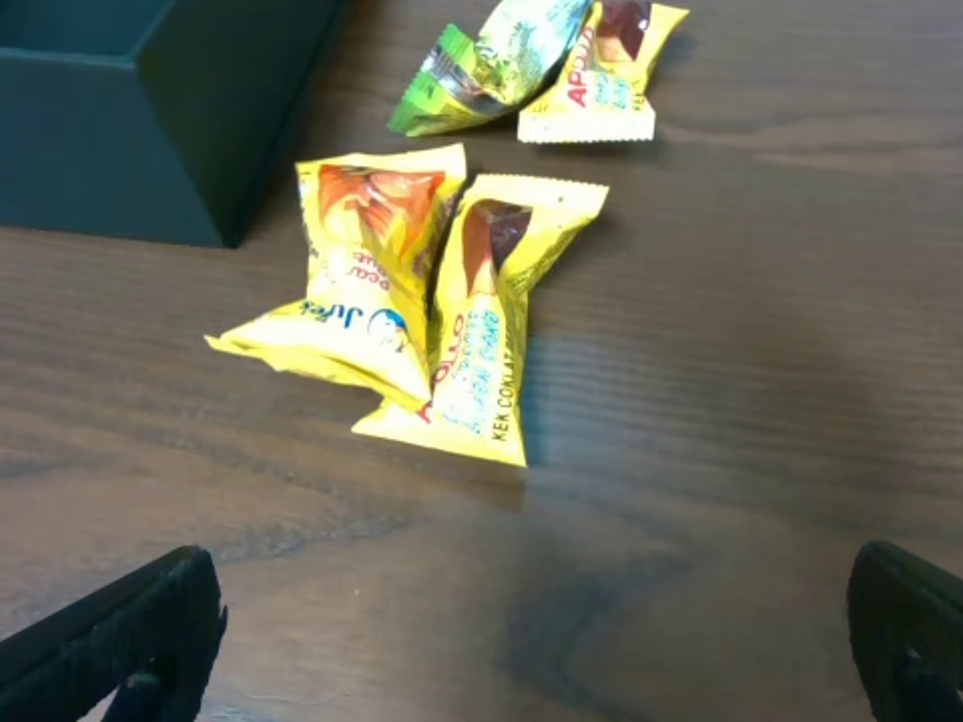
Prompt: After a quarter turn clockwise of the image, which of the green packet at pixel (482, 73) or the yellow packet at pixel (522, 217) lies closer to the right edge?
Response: the green packet

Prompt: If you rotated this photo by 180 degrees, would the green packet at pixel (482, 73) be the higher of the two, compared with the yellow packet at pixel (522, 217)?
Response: no

